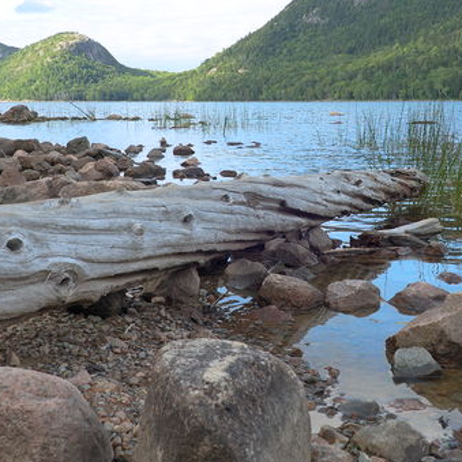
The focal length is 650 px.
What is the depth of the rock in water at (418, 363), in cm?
406.2
